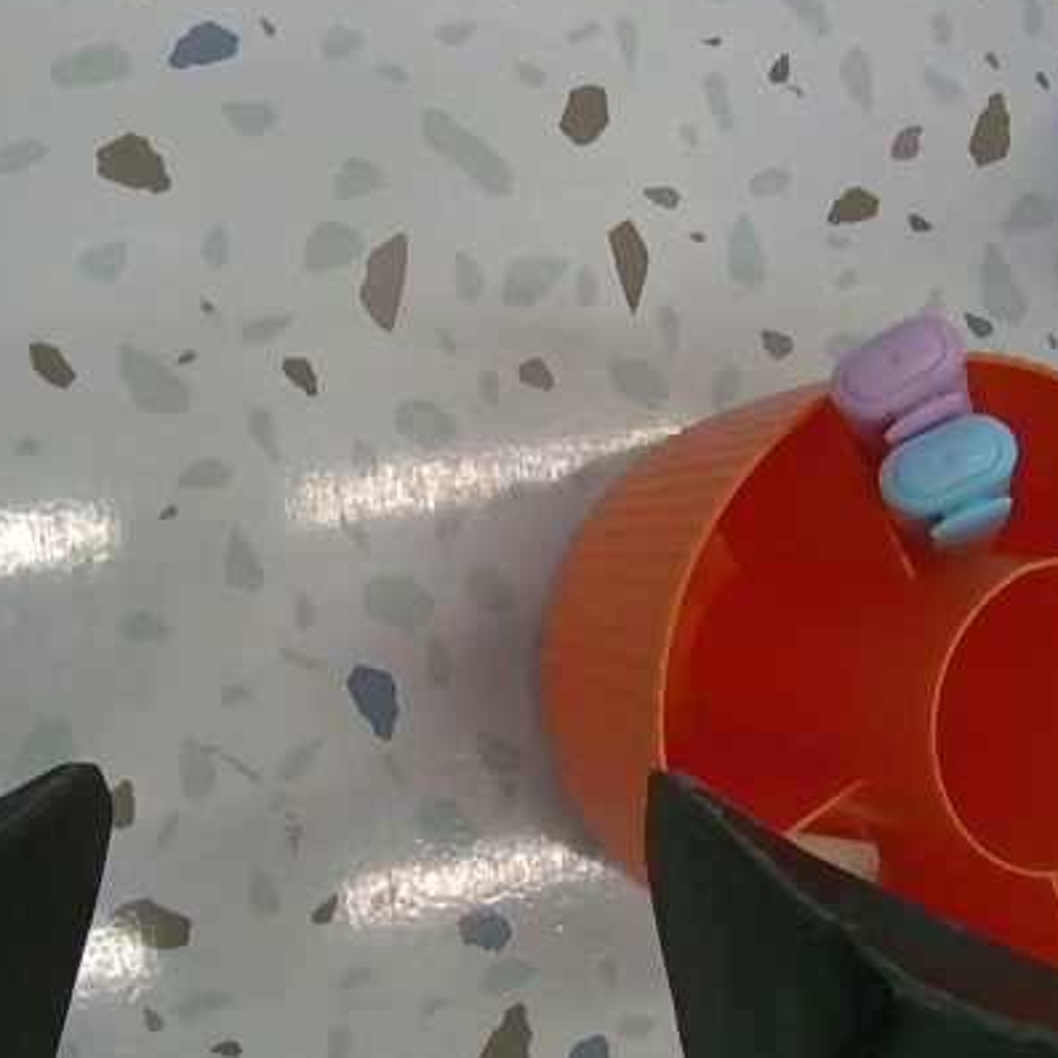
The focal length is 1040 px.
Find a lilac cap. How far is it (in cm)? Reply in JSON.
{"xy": [902, 385], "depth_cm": 18.6}
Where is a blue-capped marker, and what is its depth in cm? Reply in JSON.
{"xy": [950, 473], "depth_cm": 18.4}
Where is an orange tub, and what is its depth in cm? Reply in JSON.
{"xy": [990, 712], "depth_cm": 24.1}
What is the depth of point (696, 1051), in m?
0.120
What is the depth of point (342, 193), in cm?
28.7
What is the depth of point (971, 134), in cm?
33.1
